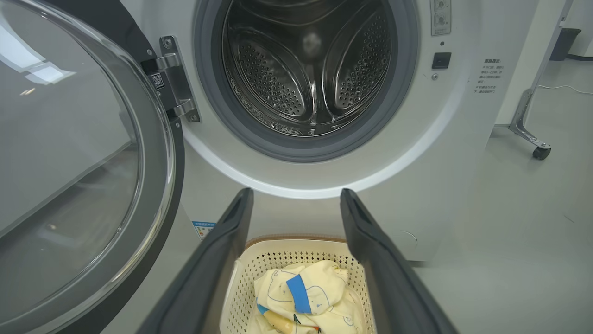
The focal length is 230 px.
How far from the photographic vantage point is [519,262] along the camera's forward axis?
0.53m

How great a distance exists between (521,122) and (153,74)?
4.363 ft

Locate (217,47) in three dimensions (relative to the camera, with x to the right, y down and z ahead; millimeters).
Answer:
(-116, -172, 343)

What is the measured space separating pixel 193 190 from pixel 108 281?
296 millimetres

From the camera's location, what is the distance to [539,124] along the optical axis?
3.583ft

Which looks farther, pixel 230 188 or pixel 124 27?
pixel 230 188

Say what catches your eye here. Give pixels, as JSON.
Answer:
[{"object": "washing machine door", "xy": [83, 163]}]

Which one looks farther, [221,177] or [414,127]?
[221,177]

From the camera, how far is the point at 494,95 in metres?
0.31

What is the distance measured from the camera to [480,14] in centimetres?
26.0

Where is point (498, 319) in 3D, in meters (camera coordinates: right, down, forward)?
(0.409, 0.316, 0.434)

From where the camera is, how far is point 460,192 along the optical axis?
1.323ft

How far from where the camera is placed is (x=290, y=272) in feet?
1.44

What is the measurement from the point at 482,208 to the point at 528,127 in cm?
76.2

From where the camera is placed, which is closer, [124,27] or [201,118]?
[124,27]

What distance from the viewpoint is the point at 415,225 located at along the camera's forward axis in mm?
463

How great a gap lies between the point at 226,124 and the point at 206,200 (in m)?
0.20

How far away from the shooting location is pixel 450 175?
38.5 centimetres
